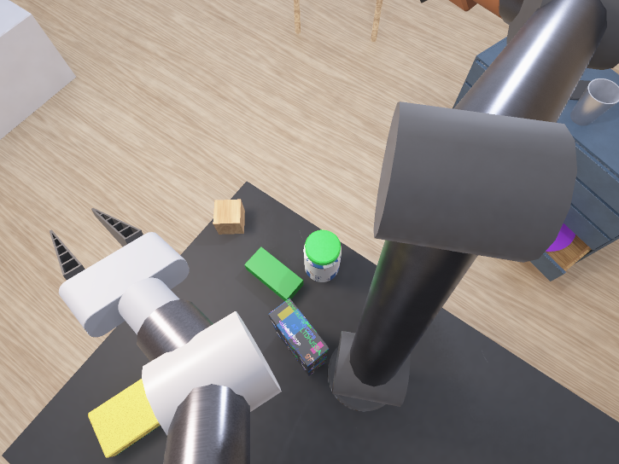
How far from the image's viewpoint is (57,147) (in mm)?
1825

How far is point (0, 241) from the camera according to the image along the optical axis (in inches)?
64.86

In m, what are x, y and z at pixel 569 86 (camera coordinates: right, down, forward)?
(0.189, -0.106, 0.301)

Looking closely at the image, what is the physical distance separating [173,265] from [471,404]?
52.6 cm

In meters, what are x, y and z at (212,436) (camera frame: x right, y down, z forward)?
(-0.064, 0.134, 0.272)

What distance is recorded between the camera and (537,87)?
27.1 cm

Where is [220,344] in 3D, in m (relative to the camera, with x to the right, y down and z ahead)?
(-0.067, 0.085, 0.314)

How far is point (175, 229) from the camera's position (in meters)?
1.661

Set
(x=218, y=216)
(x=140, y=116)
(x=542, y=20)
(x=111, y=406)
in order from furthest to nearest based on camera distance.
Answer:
1. (x=140, y=116)
2. (x=218, y=216)
3. (x=111, y=406)
4. (x=542, y=20)

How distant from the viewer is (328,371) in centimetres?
65.3

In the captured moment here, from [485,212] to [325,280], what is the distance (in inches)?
20.47

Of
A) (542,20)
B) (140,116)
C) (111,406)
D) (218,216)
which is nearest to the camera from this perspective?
(542,20)

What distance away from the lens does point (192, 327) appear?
0.339 metres

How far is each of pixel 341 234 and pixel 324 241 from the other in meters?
0.986

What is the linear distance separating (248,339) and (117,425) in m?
0.447

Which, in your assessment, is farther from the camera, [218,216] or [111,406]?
[218,216]

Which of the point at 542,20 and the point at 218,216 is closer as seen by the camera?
the point at 542,20

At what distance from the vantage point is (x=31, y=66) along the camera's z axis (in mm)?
1777

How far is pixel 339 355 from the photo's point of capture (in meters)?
0.543

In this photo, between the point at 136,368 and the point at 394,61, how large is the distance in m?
1.819

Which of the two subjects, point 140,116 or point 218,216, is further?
point 140,116

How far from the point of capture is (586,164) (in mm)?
1227

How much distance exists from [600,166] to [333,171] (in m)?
0.932
